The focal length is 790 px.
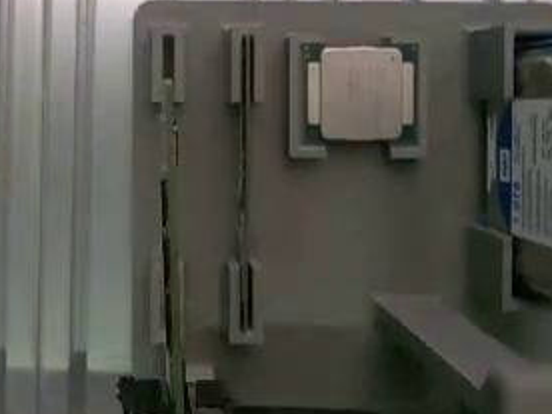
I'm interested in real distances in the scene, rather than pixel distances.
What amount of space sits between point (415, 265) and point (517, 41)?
11.4 cm

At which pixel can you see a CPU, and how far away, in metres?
[361, 95], 0.372 metres

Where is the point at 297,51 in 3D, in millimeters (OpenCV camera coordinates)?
(9, -73, 368)

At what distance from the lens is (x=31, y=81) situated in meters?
0.368

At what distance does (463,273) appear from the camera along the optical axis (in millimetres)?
404

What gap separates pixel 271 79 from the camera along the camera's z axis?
377 millimetres

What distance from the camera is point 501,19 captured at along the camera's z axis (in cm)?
39.3

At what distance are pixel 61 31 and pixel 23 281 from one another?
0.407ft

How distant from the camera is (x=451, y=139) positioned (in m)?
0.395

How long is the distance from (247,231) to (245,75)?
0.245 ft

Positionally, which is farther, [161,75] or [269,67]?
[269,67]

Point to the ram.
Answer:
[173,301]

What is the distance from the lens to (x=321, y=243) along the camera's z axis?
0.390 meters

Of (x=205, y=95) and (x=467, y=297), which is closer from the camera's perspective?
(x=205, y=95)

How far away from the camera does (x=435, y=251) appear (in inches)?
15.75

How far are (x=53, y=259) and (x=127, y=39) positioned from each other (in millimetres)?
114

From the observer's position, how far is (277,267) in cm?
38.8

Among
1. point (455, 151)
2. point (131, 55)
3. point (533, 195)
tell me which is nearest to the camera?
point (533, 195)

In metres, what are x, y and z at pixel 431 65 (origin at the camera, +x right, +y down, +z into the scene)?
(0.073, -0.069, 0.390)

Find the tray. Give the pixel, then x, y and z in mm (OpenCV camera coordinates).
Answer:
(301, 265), at (11, 27, 390)
